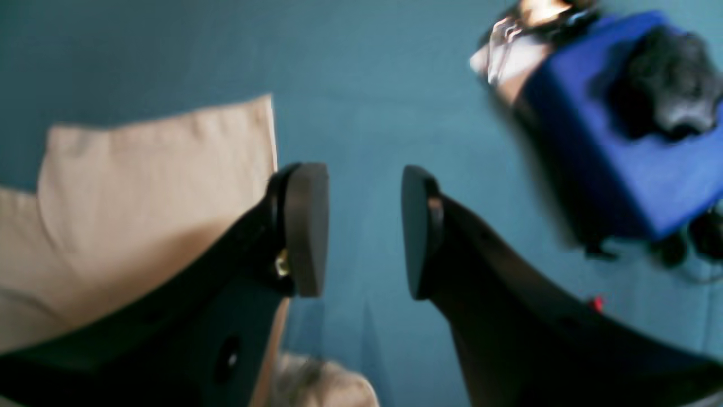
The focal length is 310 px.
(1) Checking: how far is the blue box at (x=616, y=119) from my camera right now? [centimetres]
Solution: 18.2
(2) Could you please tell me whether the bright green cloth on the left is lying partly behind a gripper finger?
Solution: Yes, but the cloth is beige, not green.
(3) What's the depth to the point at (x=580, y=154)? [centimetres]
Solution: 19.7
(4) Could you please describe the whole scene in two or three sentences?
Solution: Two black gripper fingers reach over a blue-green surface. A beige cloth lies on the left, and a boxy blue object with a dark, crumpled-looking item on it is at the upper right. Much of the view is blurry, and there are some small dark items near the right edge.
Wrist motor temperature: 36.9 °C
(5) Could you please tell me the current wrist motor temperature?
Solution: 36.9 °C
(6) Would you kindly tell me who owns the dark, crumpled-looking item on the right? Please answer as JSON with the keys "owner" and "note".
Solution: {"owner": null, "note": "The photo can't show who owns it."}
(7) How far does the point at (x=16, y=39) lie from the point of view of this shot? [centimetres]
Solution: 22.8
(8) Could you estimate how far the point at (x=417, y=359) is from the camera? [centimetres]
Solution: 20.7
